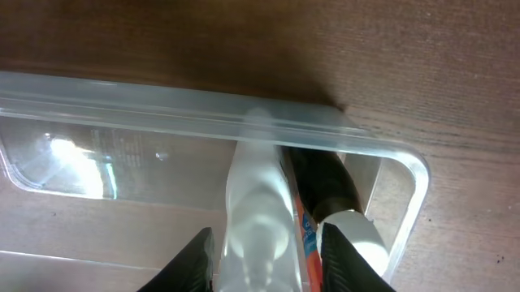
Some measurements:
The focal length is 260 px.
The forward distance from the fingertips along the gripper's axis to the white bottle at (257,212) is 16 mm.
